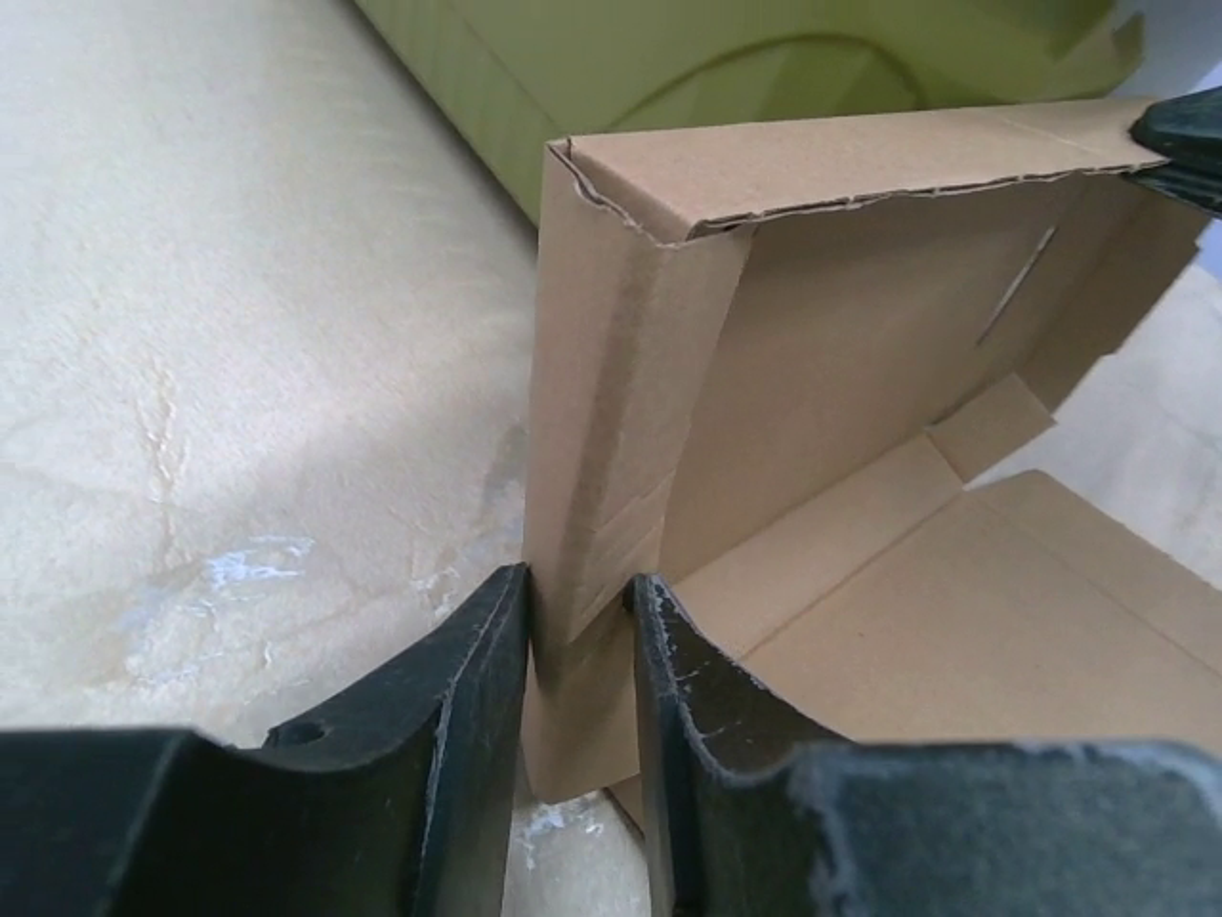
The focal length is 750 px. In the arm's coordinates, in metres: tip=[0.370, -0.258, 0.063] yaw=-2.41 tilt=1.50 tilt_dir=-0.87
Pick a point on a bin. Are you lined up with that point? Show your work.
Bin: at (764, 58)
Going straight down, the gripper lands at: (582, 587)
Offset right in the picture ≈ 0.022 m
Offset up in the picture ≈ 0.105 m
Picture right, in the arm's axes = (cos(yaw), sin(yaw)) = (cos(-2.41), sin(-2.41)) = (-0.744, -0.668)
Picture up, in the arm's axes = (-sin(yaw), cos(yaw)) = (0.668, -0.744)
Move = offset right * picture right + offset up * picture up = 0.022 * (-0.744, -0.668) + 0.105 * (0.668, -0.744) = (0.054, -0.093) m
New position = tip + move = (0.370, -0.258) + (0.054, -0.093) = (0.424, -0.351) m
Length of the move = sqrt(0.054^2 + (-0.093)^2) = 0.108 m
Lined up (within 0.02 m)? 0.108 >= 0.02, so no
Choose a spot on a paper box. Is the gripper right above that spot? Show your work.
Paper box: at (860, 363)
Going straight down, the gripper lands at: (582, 587)
Offset right in the picture ≈ 0.075 m
Offset up in the picture ≈ 0.076 m
Picture right, in the arm's axes = (cos(yaw), sin(yaw)) = (cos(-2.41), sin(-2.41)) = (-0.744, -0.668)
Picture up, in the arm's axes = (-sin(yaw), cos(yaw)) = (0.668, -0.744)
Move = offset right * picture right + offset up * picture up = 0.075 * (-0.744, -0.668) + 0.076 * (0.668, -0.744) = (-0.005, -0.107) m
New position = tip + move = (0.370, -0.258) + (-0.005, -0.107) = (0.365, -0.365) m
Length of the move = sqrt((-0.005)^2 + (-0.107)^2) = 0.107 m
Lined up (within 0.02 m)? 0.107 >= 0.02, so no
